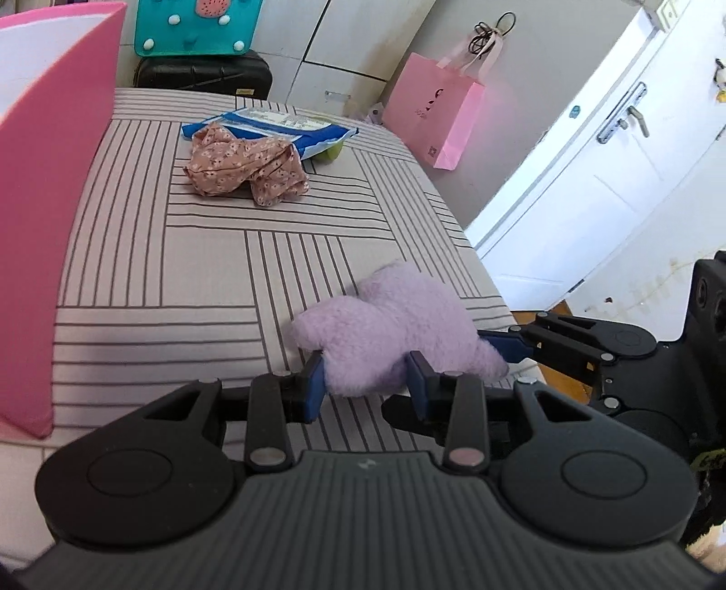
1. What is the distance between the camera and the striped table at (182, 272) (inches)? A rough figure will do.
About 7 inches
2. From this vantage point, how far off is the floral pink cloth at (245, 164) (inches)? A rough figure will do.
About 8 inches
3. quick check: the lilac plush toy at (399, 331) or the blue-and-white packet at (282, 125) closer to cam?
The lilac plush toy
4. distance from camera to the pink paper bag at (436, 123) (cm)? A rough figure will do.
About 81 centimetres
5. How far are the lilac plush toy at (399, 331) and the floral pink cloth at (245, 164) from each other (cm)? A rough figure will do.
About 14 centimetres
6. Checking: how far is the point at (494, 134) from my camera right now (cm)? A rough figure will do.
About 75 centimetres
